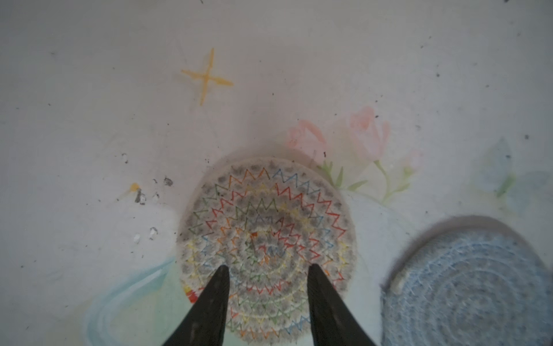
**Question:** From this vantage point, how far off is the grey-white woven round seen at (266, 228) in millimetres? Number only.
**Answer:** 115

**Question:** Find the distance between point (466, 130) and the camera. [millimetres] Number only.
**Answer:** 118

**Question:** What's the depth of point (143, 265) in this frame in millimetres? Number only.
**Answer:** 121

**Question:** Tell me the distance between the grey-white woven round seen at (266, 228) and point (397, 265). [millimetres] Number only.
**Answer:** 87

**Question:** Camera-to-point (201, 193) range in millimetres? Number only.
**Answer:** 118

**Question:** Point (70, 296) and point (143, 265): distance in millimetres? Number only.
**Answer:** 50

